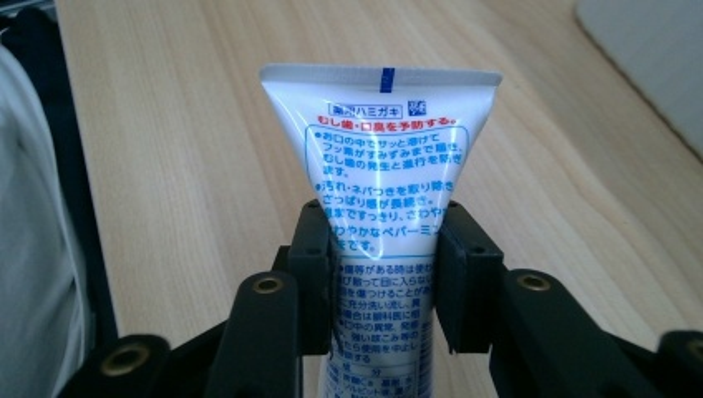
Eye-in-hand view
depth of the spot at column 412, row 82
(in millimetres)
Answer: About 82 mm.
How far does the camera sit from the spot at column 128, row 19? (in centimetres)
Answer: Approximately 22.2 cm.
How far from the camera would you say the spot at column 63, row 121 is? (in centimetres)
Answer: That's 23.4 cm.
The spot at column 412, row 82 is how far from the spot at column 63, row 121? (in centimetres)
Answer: I get 25.4 cm.
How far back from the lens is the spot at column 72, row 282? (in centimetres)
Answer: Looks like 21.4 cm.
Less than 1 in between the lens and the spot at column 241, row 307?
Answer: no
